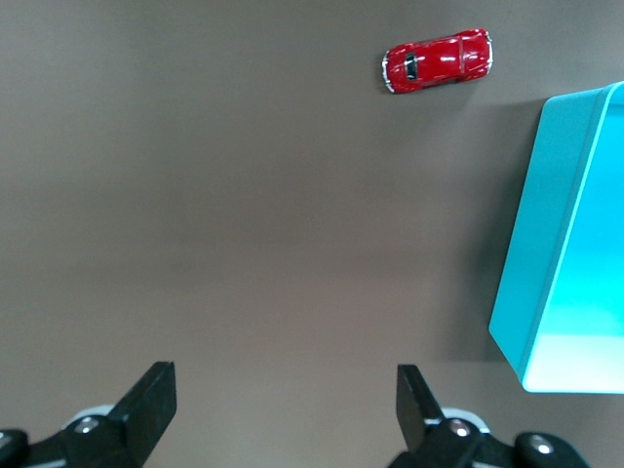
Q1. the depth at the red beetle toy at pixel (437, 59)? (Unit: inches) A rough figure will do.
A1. approx. 14in

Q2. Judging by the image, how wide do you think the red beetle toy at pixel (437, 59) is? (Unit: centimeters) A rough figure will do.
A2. approx. 4cm

